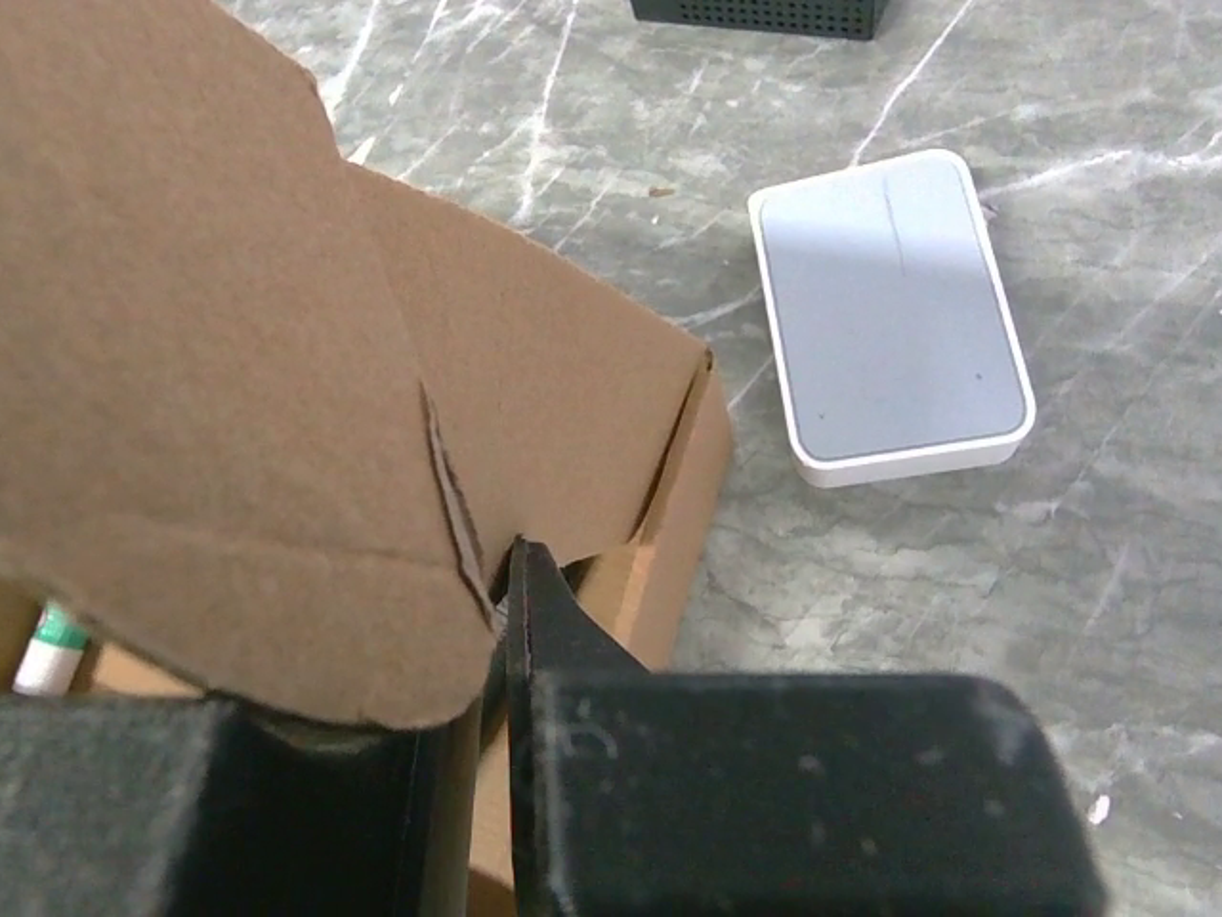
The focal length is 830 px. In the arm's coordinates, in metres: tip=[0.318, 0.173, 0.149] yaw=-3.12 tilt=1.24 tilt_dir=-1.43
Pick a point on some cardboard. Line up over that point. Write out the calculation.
Cardboard: pixel (65, 300)
Spot straight below the gripper: (659, 647)
Offset right in the picture ≈ 0.011 m, after correcting for the viewing angle (in raw pixels, the point is left of the landing spot)
Offset up in the picture ≈ -0.006 m, after correcting for the viewing angle (in raw pixels, the point is above the landing spot)
Picture right, in the arm's axes = (cos(yaw), sin(yaw)) = (cos(-3.12), sin(-3.12)) = (-1.000, -0.022)
Picture up, in the arm's axes = (-sin(yaw), cos(yaw)) = (0.022, -1.000)
Move = offset right · picture right + offset up · picture up = 0.011 · (-1.000, -0.022) + (-0.006) · (0.022, -1.000) = (-0.011, 0.006) m
Goal = tip + move = (0.318, 0.173) + (-0.011, 0.006) = (0.307, 0.179) m
Length of the move = √((-0.011)² + 0.006²) = 0.013 m
Lined up before the move (within 0.02 m)? 0.013 < 0.02, so yes
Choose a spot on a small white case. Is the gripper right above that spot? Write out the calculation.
Small white case: pixel (904, 383)
Spot straight below the gripper: (659, 647)
Offset right in the picture ≈ 0.084 m
Offset up in the picture ≈ 0.073 m
Picture right, in the arm's axes = (cos(yaw), sin(yaw)) = (cos(-3.12), sin(-3.12)) = (-1.000, -0.022)
Picture up, in the arm's axes = (-sin(yaw), cos(yaw)) = (0.022, -1.000)
Move = offset right · picture right + offset up · picture up = 0.084 · (-1.000, -0.022) + 0.073 · (0.022, -1.000) = (-0.082, -0.075) m
Goal = tip + move = (0.318, 0.173) + (-0.082, -0.075) = (0.236, 0.098) m
Length of the move = √((-0.082)² + (-0.075)²) = 0.111 m
Lined up (within 0.02 m)? 0.111 ≥ 0.02, so no
